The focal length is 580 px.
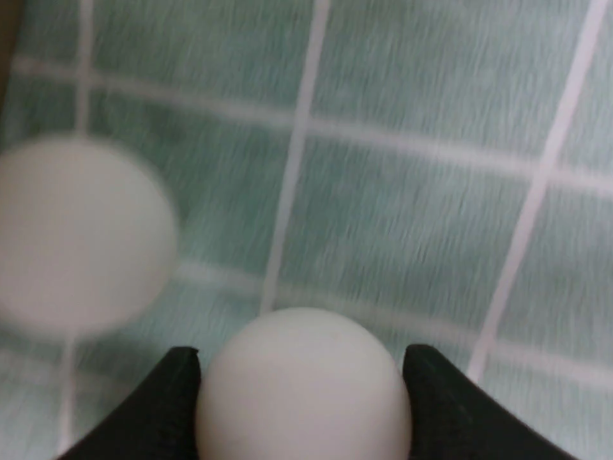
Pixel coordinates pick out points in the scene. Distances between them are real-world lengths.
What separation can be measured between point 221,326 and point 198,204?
0.099 ft

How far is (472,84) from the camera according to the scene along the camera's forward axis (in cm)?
11.3

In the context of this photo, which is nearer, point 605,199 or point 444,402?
point 444,402

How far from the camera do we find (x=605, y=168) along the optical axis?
4.48 inches

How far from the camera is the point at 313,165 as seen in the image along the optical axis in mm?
122

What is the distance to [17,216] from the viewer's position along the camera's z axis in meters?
0.110

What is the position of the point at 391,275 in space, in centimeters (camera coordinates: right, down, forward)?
(1.8, 1.0, 12.7)

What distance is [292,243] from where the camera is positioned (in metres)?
0.128

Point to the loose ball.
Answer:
[66,236]

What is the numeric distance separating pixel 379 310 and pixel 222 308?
3.6cm

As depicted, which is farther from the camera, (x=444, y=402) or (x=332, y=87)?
(x=332, y=87)

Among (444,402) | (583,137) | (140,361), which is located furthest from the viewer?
(140,361)

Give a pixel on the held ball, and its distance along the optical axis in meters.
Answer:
(303,383), 0.097 meters

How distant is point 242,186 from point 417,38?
4.6 cm

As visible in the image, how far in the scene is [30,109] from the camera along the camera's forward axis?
0.421 ft

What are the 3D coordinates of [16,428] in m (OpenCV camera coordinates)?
(-0.080, 0.055, 0.156)

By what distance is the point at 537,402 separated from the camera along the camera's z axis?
0.129 meters

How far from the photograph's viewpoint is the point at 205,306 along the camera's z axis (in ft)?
0.445

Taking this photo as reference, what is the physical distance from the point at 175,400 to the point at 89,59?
0.075 metres
